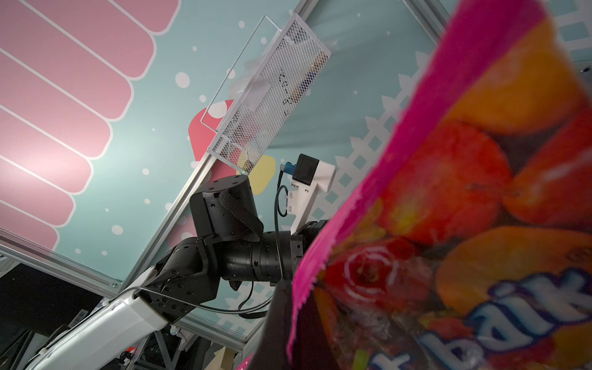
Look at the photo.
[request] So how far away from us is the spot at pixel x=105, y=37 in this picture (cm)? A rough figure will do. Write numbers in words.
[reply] forty-three centimetres
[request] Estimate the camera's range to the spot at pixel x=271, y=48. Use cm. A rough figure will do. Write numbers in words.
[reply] thirty-two centimetres
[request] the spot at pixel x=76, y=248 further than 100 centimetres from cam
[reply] no
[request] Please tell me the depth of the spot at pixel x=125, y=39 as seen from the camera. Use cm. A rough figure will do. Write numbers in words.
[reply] forty-three centimetres
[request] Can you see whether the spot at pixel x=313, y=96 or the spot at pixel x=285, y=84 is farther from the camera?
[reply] the spot at pixel x=313, y=96
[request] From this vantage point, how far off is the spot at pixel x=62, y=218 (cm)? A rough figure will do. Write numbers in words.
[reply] fifty-three centimetres
